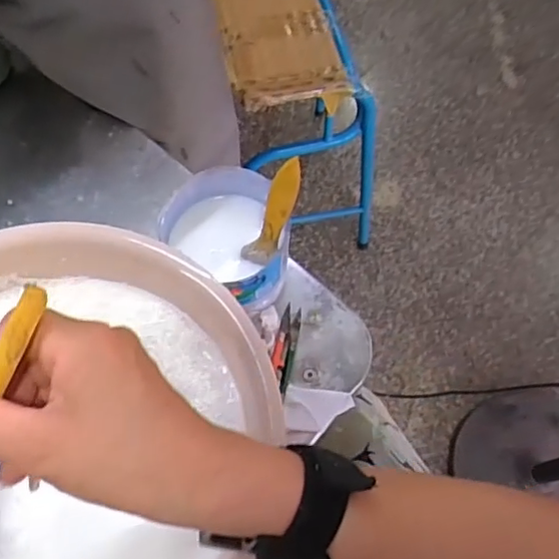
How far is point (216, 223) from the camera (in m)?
0.472
